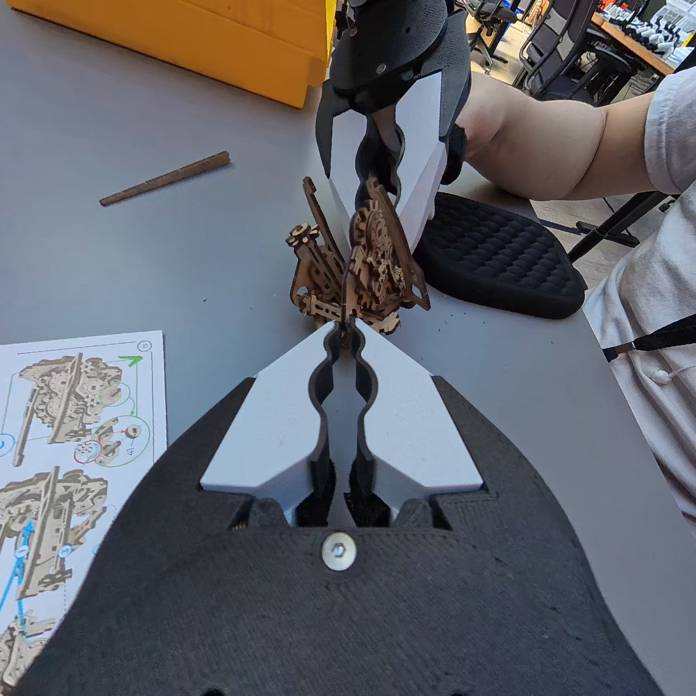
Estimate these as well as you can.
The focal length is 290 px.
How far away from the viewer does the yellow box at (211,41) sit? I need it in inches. 10.8 in.
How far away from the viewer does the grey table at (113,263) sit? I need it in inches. 6.9 in.
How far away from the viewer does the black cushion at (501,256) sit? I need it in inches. 10.4 in.
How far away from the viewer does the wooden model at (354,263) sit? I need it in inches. 5.4 in.
